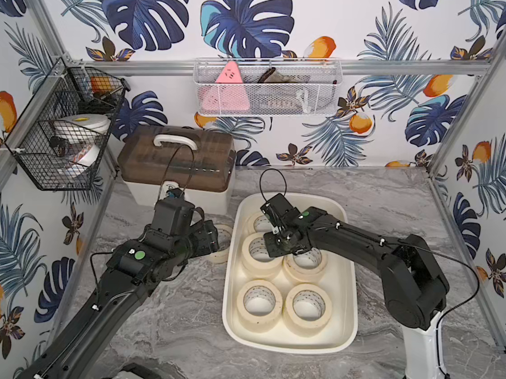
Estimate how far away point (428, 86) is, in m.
1.016
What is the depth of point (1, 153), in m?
0.710
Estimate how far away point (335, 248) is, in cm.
63.3
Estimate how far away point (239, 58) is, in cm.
94.6
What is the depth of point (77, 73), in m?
0.943
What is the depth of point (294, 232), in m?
0.695
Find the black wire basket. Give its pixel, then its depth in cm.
(61, 144), 95.8 cm
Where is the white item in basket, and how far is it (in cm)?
(85, 133), 81.9 cm
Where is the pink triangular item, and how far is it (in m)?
(228, 95), 0.886 m
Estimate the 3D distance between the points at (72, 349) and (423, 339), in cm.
53.5
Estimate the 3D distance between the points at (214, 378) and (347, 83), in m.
0.880
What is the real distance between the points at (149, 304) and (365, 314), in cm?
58.3
